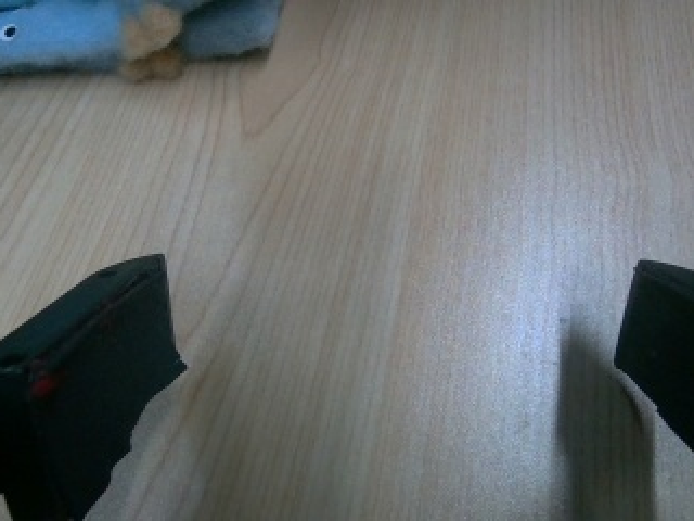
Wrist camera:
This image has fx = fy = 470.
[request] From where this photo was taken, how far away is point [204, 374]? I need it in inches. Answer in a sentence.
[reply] The photo places point [204, 374] at a depth of 4.1 in.
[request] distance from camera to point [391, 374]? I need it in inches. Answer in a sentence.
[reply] The depth of point [391, 374] is 4.0 in.
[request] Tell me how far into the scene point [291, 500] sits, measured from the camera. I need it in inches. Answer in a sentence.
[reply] From the lens, point [291, 500] is about 3.6 in away.
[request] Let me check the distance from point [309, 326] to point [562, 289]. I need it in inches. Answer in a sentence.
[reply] The distance of point [309, 326] from point [562, 289] is about 2.3 in.
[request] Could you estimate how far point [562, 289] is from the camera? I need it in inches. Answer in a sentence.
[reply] From the viewpoint of this photo, point [562, 289] is 4.2 in away.
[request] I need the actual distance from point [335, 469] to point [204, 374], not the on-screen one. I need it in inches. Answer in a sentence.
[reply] The 3D distance between point [335, 469] and point [204, 374] comes to 1.4 in.
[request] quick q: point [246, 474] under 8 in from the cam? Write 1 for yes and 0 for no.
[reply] 1
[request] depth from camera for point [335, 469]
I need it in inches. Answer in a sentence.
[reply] Point [335, 469] sits 3.7 in from the camera.
